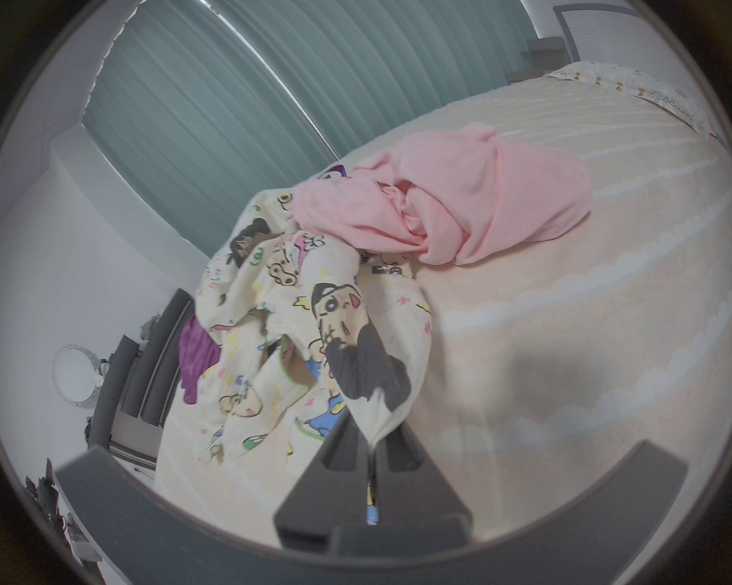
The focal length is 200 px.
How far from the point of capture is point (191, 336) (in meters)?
0.211

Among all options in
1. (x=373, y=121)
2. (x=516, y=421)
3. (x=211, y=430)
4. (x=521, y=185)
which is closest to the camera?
(x=516, y=421)

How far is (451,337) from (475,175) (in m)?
0.107

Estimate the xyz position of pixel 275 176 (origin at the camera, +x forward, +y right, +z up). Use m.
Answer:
(1.201, -0.642, 0.831)

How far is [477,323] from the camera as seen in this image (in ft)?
0.379

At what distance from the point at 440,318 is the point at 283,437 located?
6.34 inches

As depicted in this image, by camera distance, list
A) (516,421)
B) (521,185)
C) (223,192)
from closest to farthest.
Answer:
(516,421), (521,185), (223,192)

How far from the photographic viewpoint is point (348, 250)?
0.394 feet

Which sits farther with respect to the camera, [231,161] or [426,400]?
[231,161]

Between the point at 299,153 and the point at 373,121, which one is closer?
the point at 373,121

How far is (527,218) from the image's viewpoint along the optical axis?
4.02 inches

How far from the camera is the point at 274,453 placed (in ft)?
0.430

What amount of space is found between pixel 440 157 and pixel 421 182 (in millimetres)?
25

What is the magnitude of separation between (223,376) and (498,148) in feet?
0.938

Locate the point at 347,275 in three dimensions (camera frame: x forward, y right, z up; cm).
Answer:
(9.7, -0.9, 0.9)

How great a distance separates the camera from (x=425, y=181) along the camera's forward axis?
0.377ft

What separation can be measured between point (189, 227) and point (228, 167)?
0.825 meters

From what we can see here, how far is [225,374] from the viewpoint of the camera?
0.151 meters

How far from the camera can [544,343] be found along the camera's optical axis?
3.35 inches

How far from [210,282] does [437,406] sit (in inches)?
9.23

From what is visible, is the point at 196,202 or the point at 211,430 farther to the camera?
the point at 196,202

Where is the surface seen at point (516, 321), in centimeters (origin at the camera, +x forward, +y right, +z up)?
(10.1, 9.2, -1.7)

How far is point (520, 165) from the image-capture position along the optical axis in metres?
0.092
